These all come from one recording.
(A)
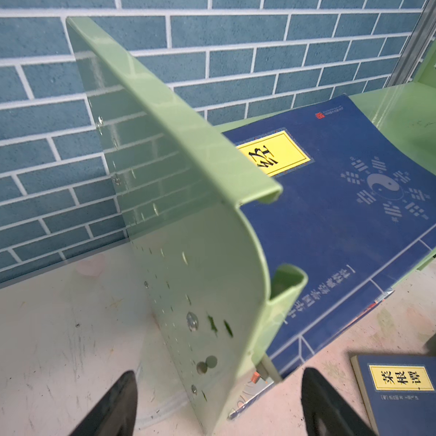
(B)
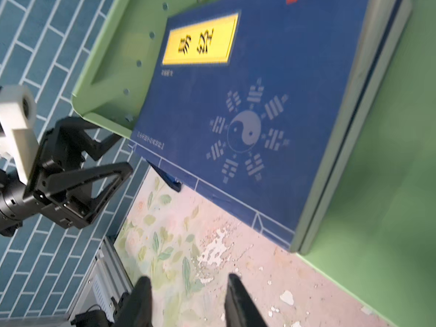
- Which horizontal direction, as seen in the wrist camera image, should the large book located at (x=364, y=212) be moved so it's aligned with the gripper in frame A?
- Left
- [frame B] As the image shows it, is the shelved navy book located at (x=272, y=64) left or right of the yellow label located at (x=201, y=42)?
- Right
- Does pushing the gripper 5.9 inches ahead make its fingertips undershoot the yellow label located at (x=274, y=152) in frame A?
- No
